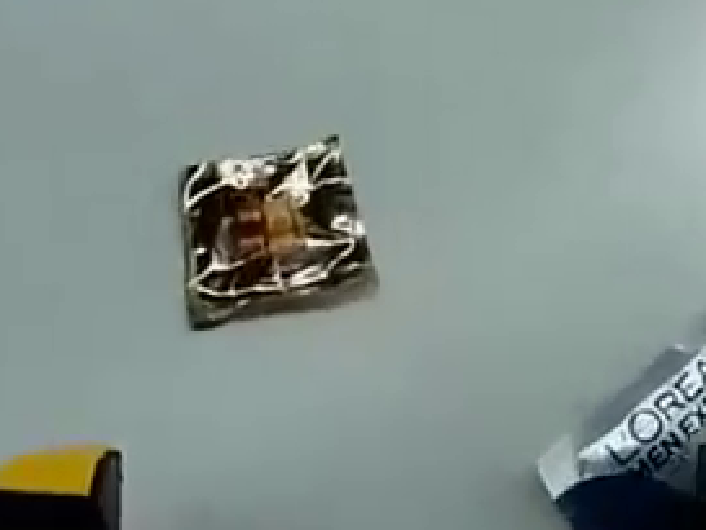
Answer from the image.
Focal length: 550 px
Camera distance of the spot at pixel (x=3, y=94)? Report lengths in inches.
Seen from the camera, the spot at pixel (x=3, y=94) lies at a depth of 8.8 in.

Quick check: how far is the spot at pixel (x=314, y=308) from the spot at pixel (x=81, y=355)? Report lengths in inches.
In the real scene, the spot at pixel (x=314, y=308) and the spot at pixel (x=81, y=355) are separated by 3.2 in, point to point.

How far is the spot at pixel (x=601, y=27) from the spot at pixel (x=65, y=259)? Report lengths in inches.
The spot at pixel (x=601, y=27) and the spot at pixel (x=65, y=259) are 11.1 in apart.

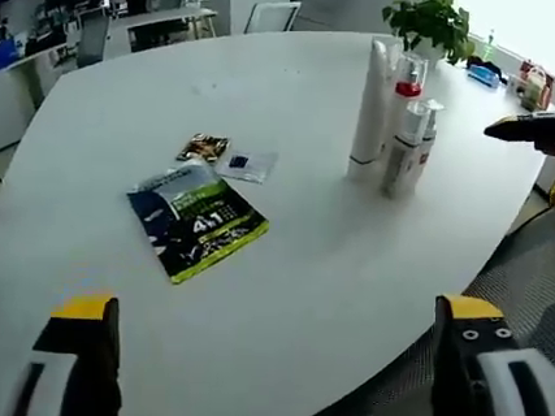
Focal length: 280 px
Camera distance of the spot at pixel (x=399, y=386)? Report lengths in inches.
Seen from the camera, the spot at pixel (x=399, y=386) lies at a depth of 7.2 in.

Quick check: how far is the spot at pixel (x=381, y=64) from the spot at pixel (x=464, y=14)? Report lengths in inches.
In the real scene, the spot at pixel (x=381, y=64) and the spot at pixel (x=464, y=14) are separated by 40.3 in, point to point.

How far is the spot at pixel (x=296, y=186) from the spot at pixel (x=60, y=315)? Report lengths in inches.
The spot at pixel (x=296, y=186) and the spot at pixel (x=60, y=315) are 11.7 in apart.

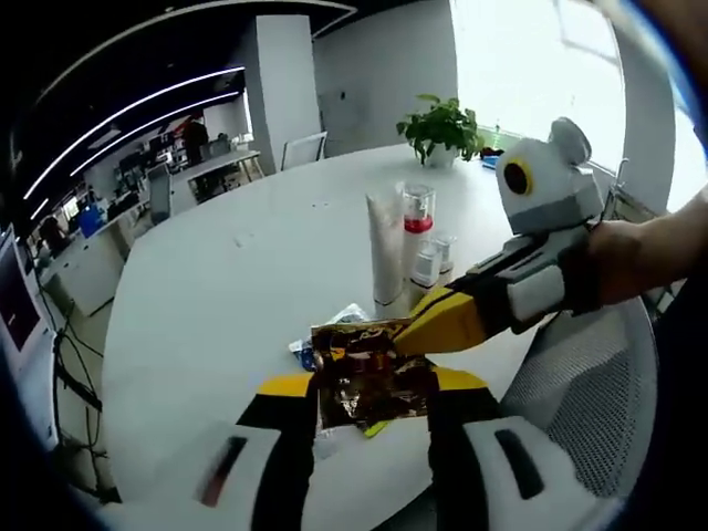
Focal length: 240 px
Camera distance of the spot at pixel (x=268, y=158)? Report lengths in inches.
Seen from the camera, the spot at pixel (x=268, y=158) lies at a depth of 102.2 in.

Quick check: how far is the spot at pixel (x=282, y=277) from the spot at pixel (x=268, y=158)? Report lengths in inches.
In the real scene, the spot at pixel (x=282, y=277) and the spot at pixel (x=268, y=158) are separated by 109.1 in, point to point.

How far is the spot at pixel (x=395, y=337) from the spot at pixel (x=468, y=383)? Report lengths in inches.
The spot at pixel (x=395, y=337) and the spot at pixel (x=468, y=383) are 2.1 in apart.

